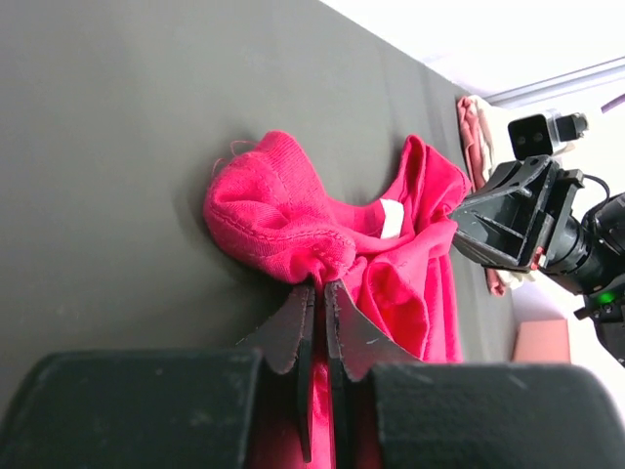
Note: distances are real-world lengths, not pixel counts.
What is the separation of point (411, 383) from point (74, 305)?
3.24 inches

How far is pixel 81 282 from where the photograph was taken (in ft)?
0.286

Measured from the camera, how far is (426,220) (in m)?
0.247

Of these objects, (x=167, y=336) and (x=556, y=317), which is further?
(x=556, y=317)

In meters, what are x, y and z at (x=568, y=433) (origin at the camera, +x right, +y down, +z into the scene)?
(0.020, 0.016, 0.030)

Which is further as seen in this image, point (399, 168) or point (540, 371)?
point (399, 168)

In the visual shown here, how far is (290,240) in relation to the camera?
0.404ft

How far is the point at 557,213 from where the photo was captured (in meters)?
0.319

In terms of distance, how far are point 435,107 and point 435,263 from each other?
0.212 m

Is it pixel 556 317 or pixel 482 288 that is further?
pixel 556 317

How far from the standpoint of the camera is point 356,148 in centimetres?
22.2

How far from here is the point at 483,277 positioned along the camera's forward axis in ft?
1.655

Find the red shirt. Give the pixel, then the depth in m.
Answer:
(294, 210), 0.134 m

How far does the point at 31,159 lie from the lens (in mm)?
82

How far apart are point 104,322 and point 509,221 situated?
323mm

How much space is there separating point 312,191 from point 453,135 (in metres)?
0.369

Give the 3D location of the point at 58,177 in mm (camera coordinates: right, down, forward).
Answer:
(-59, -13, 86)

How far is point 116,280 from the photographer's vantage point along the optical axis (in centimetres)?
9.4
